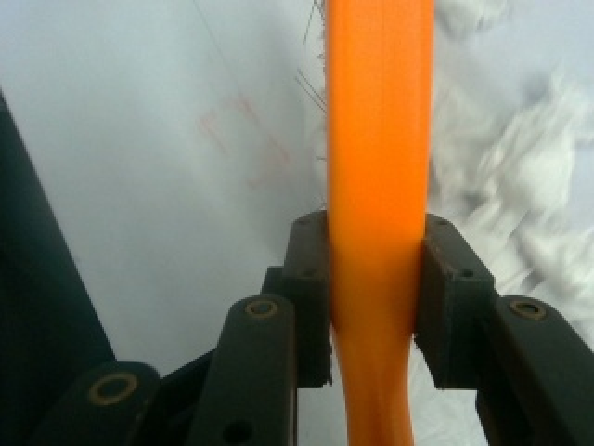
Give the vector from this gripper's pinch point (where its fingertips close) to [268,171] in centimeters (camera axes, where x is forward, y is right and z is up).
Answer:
(8.9, -3.3, 3.1)

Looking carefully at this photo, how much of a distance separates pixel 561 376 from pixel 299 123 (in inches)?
6.65

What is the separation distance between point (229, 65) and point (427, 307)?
170 millimetres

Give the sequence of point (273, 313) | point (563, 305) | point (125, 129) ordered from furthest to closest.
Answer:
1. point (125, 129)
2. point (563, 305)
3. point (273, 313)

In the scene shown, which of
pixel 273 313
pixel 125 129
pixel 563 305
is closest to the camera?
pixel 273 313

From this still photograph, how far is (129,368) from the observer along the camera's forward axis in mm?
63

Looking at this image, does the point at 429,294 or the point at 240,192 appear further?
the point at 240,192

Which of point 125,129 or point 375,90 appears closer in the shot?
point 375,90

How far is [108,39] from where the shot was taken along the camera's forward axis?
0.700ft

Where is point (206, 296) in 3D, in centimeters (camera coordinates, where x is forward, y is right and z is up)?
(19.4, -4.2, -3.4)

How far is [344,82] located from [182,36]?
0.532ft

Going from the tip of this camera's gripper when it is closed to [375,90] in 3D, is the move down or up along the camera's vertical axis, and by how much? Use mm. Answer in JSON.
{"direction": "up", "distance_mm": 33}

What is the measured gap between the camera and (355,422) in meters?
0.099

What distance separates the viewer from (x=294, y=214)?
0.643 feet

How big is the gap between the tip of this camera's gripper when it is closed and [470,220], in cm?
9.8

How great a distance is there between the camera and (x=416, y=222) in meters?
0.086

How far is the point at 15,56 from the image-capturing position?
0.706 ft

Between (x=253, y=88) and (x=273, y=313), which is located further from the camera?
(x=253, y=88)

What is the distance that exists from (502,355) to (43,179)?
8.51 inches

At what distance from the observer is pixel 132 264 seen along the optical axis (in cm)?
19.9

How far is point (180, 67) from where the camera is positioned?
8.25 inches

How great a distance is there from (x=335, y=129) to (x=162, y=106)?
14.9 centimetres

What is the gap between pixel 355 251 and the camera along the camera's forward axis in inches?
3.45

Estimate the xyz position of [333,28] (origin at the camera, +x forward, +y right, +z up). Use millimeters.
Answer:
(80, 7, 39)

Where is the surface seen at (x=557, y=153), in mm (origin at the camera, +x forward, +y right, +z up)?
(189, 130, 35)

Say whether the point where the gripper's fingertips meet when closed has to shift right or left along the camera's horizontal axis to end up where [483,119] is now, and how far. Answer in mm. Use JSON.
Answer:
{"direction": "right", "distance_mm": 74}

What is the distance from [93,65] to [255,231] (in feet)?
0.388
